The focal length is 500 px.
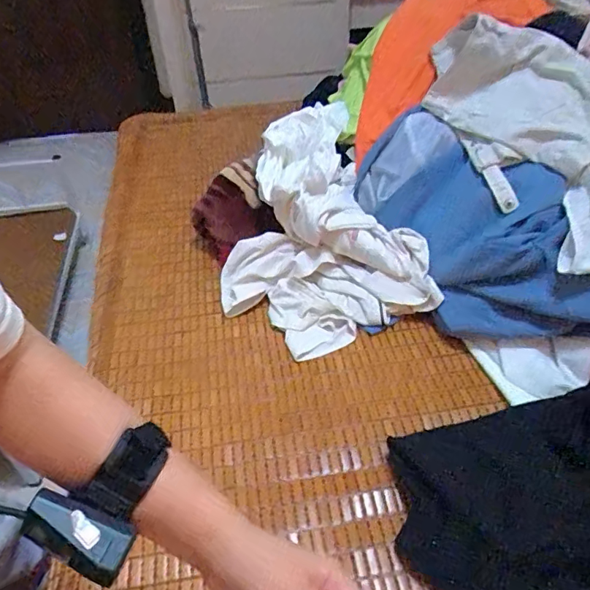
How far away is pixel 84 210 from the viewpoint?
1.97 metres

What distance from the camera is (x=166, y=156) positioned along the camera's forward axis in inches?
50.39

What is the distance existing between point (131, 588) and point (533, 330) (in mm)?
629

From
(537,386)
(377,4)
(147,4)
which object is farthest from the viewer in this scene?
(147,4)

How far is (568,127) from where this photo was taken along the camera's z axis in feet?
2.47

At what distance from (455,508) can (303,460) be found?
0.20 meters

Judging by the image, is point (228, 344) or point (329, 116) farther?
point (329, 116)

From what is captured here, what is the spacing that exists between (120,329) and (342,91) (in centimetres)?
78.4

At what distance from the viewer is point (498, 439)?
24.95 inches

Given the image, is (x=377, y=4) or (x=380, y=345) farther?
(x=377, y=4)

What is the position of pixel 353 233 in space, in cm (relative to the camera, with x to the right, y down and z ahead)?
(10.0, -10.6, 85.1)

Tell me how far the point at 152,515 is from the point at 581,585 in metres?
0.47

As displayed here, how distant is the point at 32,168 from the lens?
199.5cm

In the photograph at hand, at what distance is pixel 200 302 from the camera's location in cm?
89.6

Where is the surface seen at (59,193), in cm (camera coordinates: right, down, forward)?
(-94.2, -40.5, 198.7)

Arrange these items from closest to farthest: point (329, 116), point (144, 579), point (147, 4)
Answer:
point (144, 579), point (329, 116), point (147, 4)

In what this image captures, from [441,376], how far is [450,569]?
0.28 m

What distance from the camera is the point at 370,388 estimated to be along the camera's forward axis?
75.0cm

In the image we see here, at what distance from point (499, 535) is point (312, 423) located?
264mm

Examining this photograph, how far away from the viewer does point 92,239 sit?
74.10 inches

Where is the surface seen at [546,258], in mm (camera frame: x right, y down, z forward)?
(362, -52, 714)

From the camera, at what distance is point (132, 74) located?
215.1 cm

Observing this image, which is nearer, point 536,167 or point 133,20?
point 536,167
